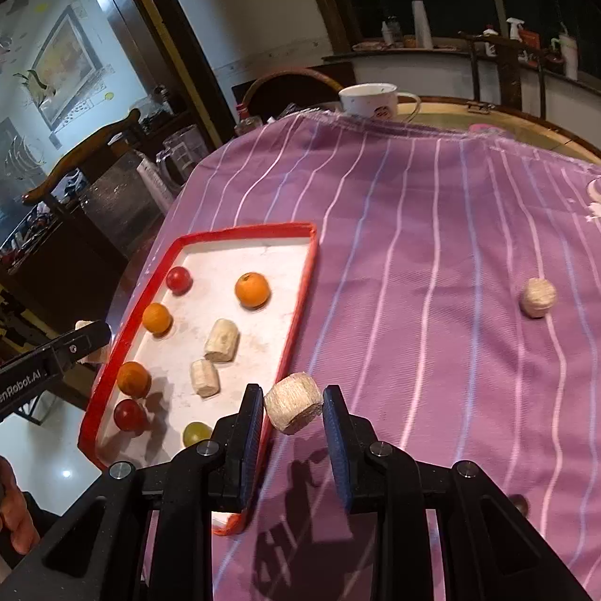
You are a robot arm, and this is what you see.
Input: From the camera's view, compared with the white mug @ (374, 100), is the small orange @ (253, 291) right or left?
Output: left
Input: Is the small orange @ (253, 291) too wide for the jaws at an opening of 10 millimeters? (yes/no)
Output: yes
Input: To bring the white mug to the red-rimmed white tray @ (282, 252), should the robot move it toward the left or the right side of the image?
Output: left
